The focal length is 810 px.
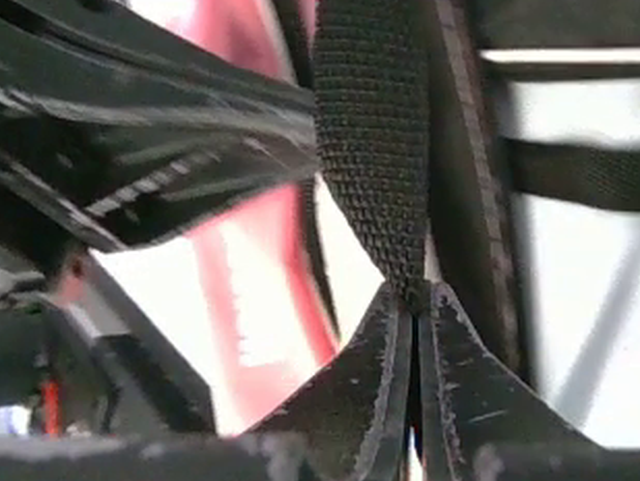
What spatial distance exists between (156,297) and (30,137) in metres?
0.25

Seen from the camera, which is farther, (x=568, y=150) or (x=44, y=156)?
(x=568, y=150)

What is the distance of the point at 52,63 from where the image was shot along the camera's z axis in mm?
202

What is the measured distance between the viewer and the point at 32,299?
0.56 m

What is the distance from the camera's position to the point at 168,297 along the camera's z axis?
0.45 metres

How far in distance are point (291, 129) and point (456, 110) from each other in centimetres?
5.9

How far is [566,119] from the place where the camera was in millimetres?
243

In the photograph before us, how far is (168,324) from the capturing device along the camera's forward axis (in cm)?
44.8

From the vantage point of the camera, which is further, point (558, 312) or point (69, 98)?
point (558, 312)

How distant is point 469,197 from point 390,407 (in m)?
0.17

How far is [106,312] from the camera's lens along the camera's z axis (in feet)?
1.69

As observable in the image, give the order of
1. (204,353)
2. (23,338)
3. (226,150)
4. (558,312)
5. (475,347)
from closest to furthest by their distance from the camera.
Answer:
(475,347) → (226,150) → (558,312) → (204,353) → (23,338)

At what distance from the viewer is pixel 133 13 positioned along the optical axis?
21.9 centimetres

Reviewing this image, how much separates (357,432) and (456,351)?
0.090ft

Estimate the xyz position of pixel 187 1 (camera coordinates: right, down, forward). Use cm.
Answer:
(-5.1, -9.4, 32.1)

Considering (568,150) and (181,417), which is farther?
(181,417)

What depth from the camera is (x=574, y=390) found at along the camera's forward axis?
0.25m

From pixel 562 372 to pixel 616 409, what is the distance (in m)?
0.02

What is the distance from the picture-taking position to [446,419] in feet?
0.28

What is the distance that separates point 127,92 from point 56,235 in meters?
0.05

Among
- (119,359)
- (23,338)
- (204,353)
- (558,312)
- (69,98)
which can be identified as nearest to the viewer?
(69,98)

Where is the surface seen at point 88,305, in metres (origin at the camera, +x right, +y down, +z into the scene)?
(-0.143, 0.040, 0.531)

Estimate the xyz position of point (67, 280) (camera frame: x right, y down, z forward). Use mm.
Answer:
(-72, 11, 243)
